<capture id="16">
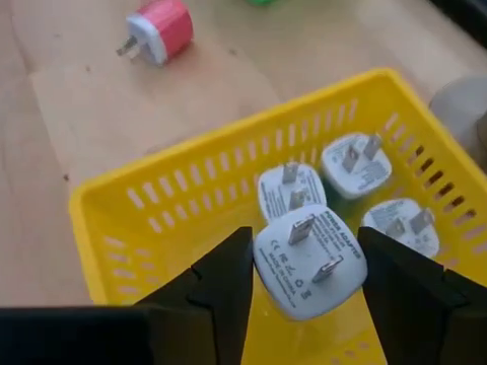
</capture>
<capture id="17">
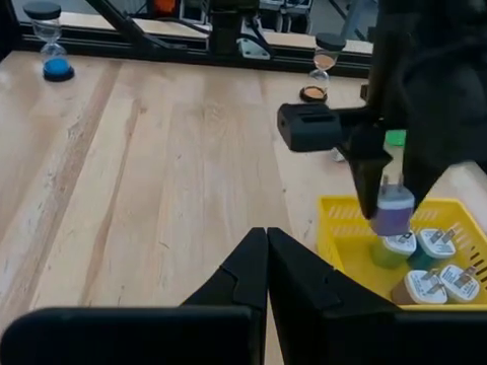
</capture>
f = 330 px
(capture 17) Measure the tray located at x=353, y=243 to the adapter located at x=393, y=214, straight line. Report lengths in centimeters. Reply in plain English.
The distance is about 9 centimeters.
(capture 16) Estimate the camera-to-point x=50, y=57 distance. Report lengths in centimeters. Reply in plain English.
24 centimeters or so.
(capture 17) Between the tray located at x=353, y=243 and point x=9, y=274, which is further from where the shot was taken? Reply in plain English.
The tray located at x=353, y=243, by depth.
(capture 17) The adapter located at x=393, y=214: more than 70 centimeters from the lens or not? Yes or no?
No.
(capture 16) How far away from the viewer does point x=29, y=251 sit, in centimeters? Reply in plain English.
Approximately 18 centimeters.
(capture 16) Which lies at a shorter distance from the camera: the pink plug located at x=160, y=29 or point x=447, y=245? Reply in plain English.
It looks like point x=447, y=245 is nearer.
